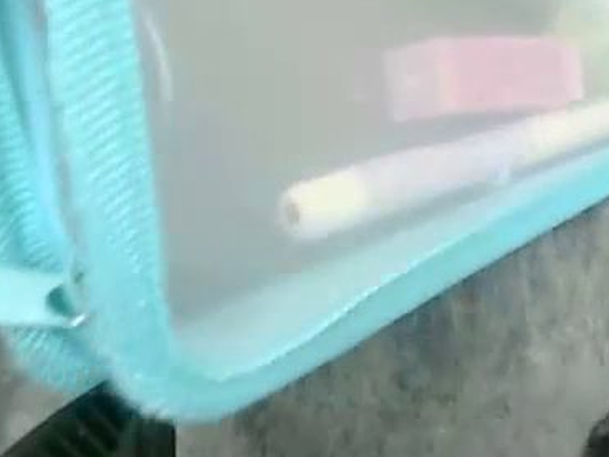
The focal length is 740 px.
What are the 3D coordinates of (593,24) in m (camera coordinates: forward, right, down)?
(0.227, 0.083, -0.059)

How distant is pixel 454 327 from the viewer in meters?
0.21

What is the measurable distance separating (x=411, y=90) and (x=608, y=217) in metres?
0.08

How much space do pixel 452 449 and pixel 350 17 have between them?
121 mm

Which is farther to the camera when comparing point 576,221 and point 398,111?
point 576,221

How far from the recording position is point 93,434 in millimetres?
105

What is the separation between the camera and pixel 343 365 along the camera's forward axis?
20.0cm

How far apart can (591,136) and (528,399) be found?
0.08 metres

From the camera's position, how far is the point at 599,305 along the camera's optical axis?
0.23m

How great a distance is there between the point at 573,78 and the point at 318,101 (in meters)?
0.08

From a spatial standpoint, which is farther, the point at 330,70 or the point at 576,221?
the point at 576,221

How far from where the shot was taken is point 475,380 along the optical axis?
21.5 cm

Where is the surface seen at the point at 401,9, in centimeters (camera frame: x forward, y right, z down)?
(19.9, 2.5, -5.7)

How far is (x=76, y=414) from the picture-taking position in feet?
0.35

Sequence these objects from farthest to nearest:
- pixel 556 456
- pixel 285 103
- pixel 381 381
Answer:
pixel 556 456 > pixel 381 381 > pixel 285 103

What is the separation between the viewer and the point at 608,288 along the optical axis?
0.23 meters

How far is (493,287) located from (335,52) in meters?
0.08

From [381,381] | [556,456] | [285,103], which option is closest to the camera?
[285,103]

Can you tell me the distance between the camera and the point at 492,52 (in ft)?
0.67

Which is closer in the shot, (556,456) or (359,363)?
(359,363)

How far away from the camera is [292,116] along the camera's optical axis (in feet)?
0.60

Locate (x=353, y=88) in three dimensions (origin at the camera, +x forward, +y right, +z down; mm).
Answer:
(193, 12, -36)

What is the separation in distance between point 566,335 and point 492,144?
6.2 cm
